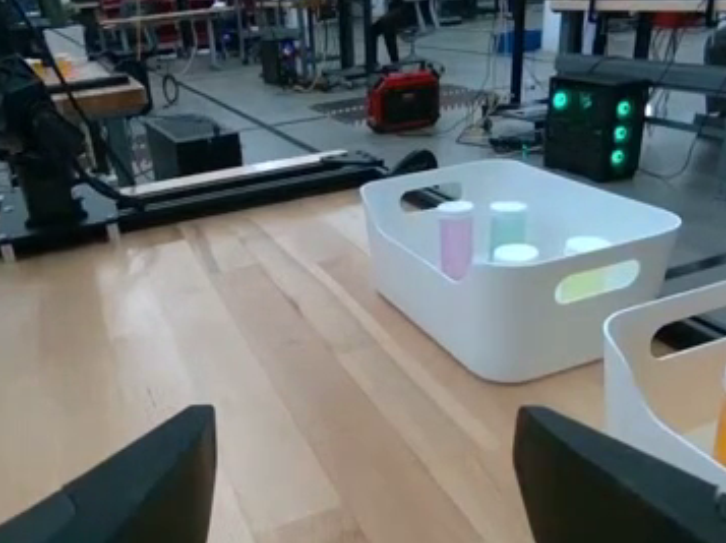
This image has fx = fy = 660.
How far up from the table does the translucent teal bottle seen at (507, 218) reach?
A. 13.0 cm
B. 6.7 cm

B. 6.7 cm

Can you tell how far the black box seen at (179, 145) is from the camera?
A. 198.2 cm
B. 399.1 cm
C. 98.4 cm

A. 198.2 cm

